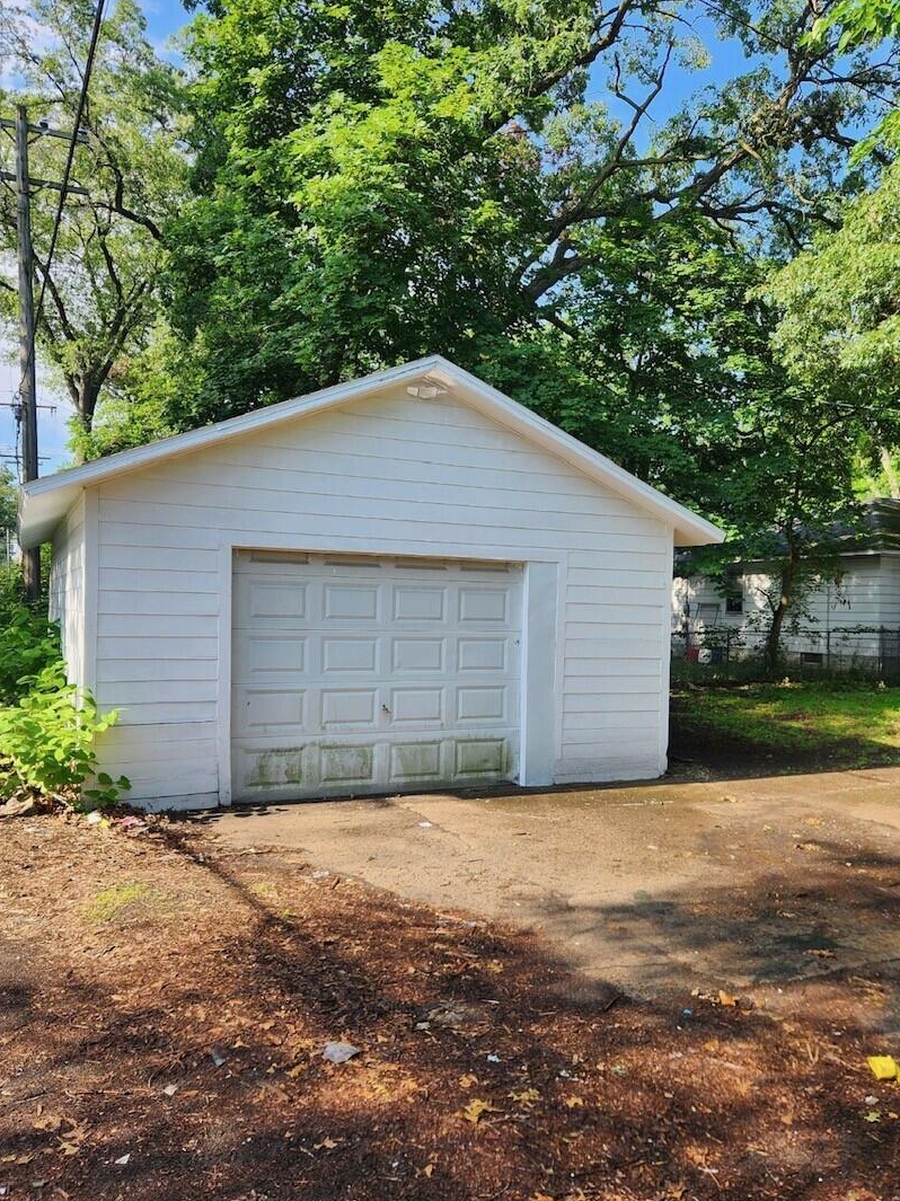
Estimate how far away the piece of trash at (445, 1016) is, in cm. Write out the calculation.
Endpoints: (423, 1012), (467, 1017)
Real size ≈ 18.4 cm
Size in pixels = √((467 − 423)² + (1017 − 1012)²) = 44 px
Focal length ≈ 860 px
Depth = focal length × real size / size in pixels = 860 × 18.4 / 44 = 359.6 cm
